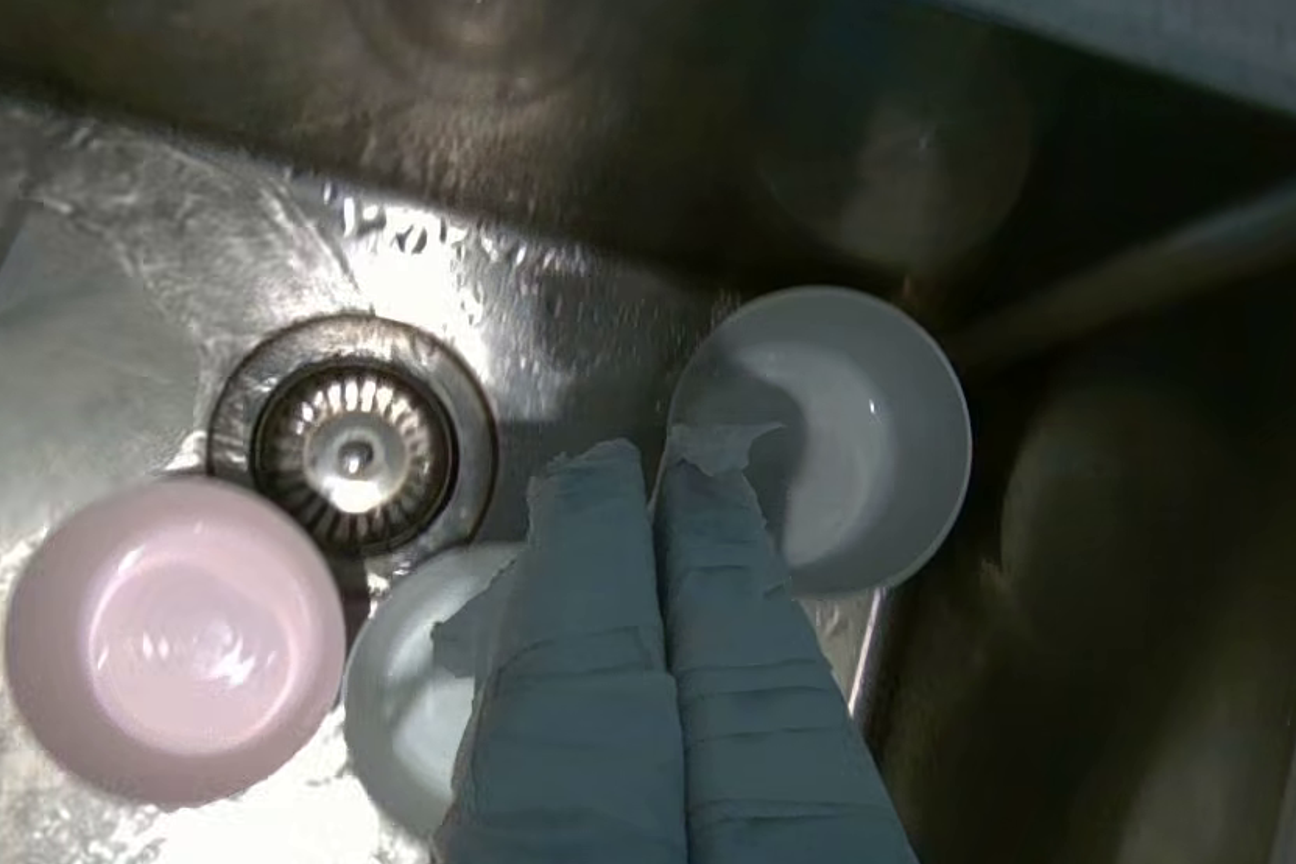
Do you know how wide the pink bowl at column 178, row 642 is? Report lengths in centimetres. 13.3 cm
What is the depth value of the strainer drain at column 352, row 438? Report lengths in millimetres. 422 mm
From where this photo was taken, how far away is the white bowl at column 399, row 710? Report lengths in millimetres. 411 mm
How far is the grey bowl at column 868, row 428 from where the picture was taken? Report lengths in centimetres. 42.9 cm
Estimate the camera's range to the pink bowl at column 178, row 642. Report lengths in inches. 16.0 in
